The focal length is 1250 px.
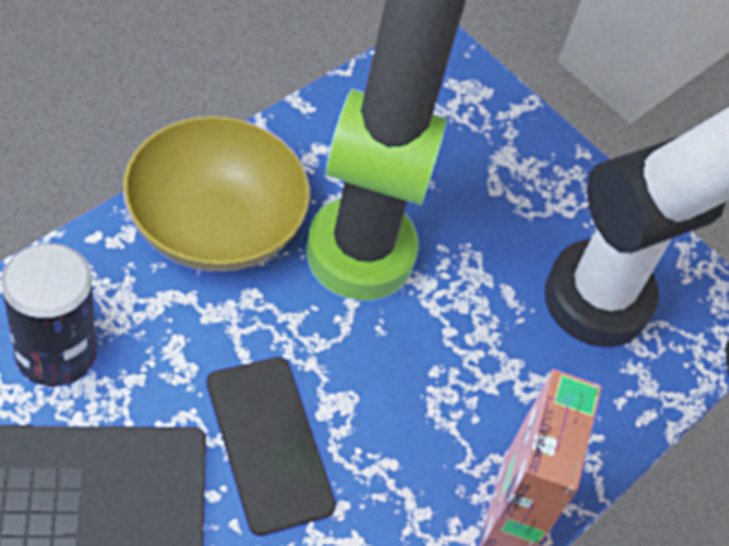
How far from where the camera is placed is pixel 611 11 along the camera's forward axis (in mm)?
2305

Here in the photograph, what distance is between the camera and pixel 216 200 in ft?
3.837

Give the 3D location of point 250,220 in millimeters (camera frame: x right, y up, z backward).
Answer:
(-105, 49, -1162)

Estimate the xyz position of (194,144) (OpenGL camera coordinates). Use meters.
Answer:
(-0.157, 0.119, -1.170)

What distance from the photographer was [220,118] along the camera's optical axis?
45.62 inches

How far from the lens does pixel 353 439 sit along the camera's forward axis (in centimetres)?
106.0

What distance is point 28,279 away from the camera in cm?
96.2

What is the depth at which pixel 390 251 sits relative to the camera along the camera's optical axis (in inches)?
44.17

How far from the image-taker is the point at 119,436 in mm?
1022

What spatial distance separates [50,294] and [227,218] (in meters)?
0.240

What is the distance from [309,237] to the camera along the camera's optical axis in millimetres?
1140

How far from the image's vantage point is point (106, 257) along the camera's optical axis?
1.125m

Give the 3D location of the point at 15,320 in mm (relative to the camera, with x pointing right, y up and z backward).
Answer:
(-263, -35, -968)
